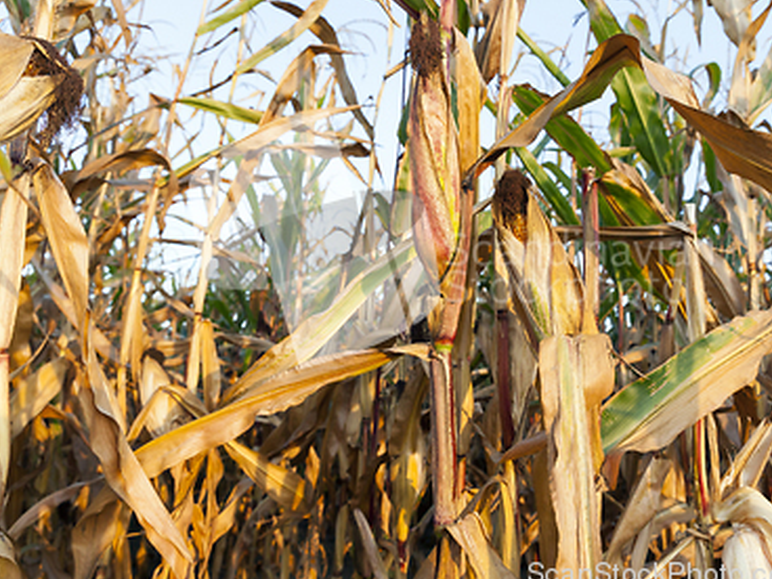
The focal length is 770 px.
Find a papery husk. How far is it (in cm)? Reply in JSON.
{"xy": [433, 154], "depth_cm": 66.4}
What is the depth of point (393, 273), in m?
0.81
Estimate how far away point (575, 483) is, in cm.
62.7
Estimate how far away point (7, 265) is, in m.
0.75
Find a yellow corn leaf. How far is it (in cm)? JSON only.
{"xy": [97, 380], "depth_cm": 76.6}
